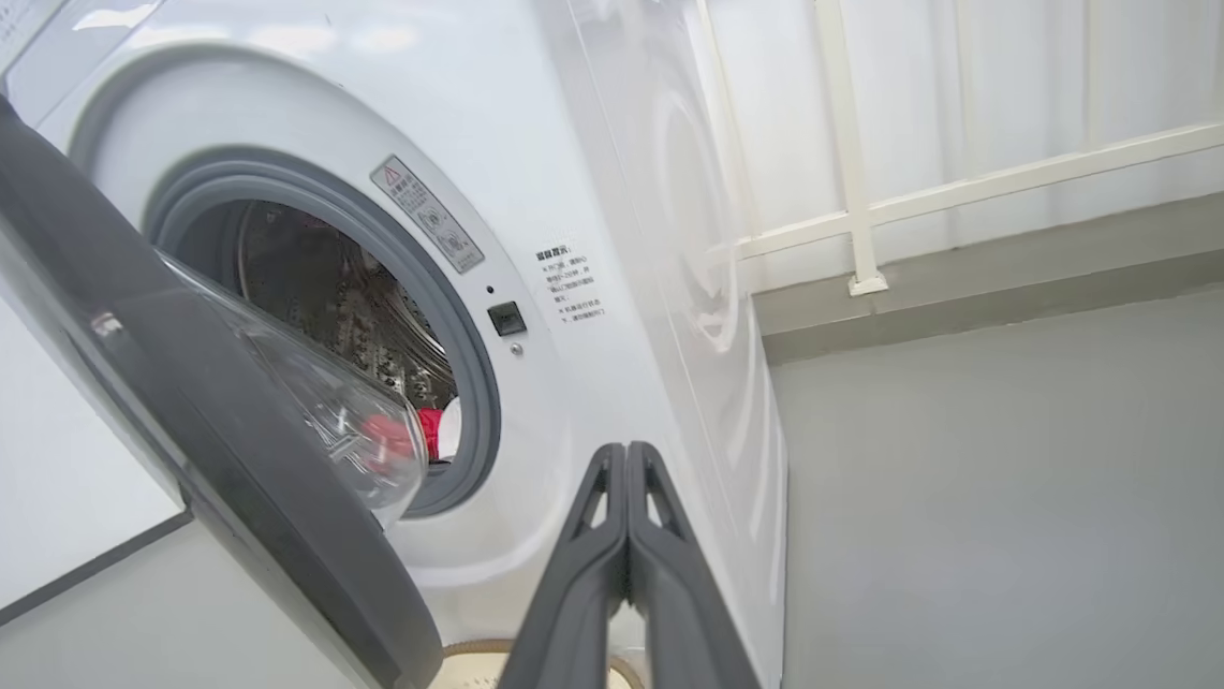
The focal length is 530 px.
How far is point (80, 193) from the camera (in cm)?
18.0
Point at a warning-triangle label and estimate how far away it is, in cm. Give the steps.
Location: (425, 214)
Edges: (381, 164), (476, 265)
Size in the image = sqrt((476 - 381)^2 + (265 - 164)^2) = 139 px
Actual size ≈ 8.2 cm
Distance from the camera = focal length * actual size / size in the image = 530 * 8.2 / 139 = 31.3 cm
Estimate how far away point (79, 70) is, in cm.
31.6
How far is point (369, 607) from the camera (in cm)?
22.7
